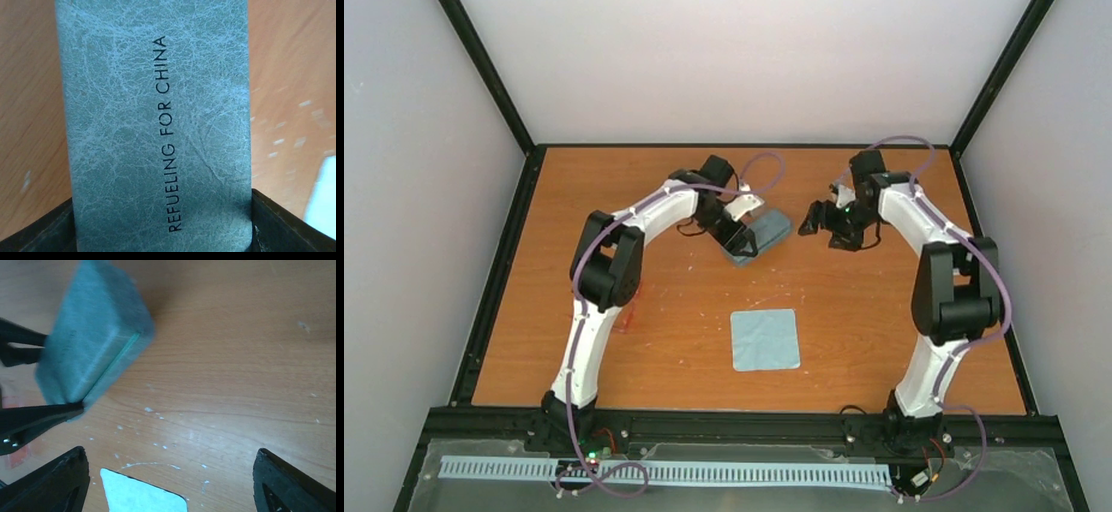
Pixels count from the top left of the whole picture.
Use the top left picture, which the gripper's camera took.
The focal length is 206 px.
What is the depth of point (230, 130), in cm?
7.5
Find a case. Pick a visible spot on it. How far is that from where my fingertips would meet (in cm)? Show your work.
Where the fingertips would meet: at (169, 201), depth ~ 9.5 cm
Case: at (157, 131), depth ~ 7.1 cm
Ahead = object depth - fingertip depth = 7.1 - 9.5 = -2.4 cm
Right of the fingertips ~ -0.4 cm
Down from the fingertips ~ -3.3 cm
Total distance = sqrt(ahead**2 + right**2 + down**2) = sqrt((-2.4)**2 + (-0.4)**2 + (-3.3)**2) = 4.1 cm
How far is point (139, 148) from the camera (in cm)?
7.0
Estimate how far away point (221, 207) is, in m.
0.08
